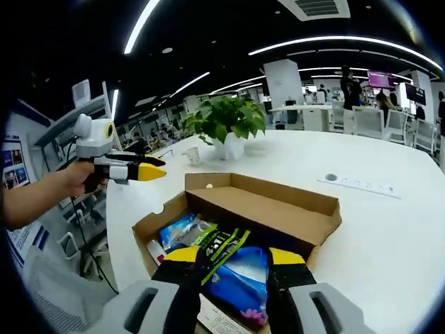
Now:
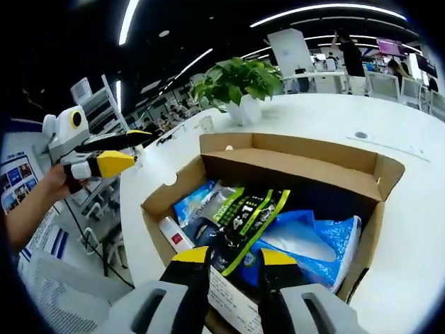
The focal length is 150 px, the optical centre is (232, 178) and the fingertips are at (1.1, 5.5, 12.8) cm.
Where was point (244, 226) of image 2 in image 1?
[213, 254]
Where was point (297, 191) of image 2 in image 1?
[256, 232]
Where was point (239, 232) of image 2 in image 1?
[209, 258]
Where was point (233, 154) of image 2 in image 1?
[211, 195]
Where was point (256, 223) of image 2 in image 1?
[223, 253]
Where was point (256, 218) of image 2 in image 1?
[223, 249]
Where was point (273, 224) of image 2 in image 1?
[235, 255]
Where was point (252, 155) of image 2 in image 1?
[228, 196]
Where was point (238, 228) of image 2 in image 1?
[209, 255]
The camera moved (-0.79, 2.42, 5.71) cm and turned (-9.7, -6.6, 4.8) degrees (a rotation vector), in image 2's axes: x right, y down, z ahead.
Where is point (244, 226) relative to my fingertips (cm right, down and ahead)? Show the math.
Same point in image 1: (213, 254)
Lens distortion: small
Without the rotation = (213, 254) rotated by (9.7, 6.6, -4.8) degrees = (236, 225)
Shift in x = 236 - 244 = -8 px, too small to triangulate
Depth ~ 16.2 cm
Right of the camera ~ 1.3 cm
Down from the camera ~ 5.4 cm
From the fingertips = (right, down, depth) - fingertips = (1.3, 5.4, 16.2) - (1.1, 5.5, 12.8) = (0.2, -0.1, 3.4) cm
If I closed now, would that point be between the fingertips? no
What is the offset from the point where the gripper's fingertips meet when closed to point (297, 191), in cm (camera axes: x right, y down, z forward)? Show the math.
Same point in image 1: (256, 232)
Lens distortion: too large to triangulate
Depth ~ 15.3 cm
Right of the camera ~ 7.1 cm
Down from the camera ~ 1.5 cm
From the fingertips = (right, down, depth) - fingertips = (7.1, 1.5, 15.3) - (1.1, 5.5, 12.8) = (6.0, -4.0, 2.5) cm
If I closed now, would that point be between the fingertips? no
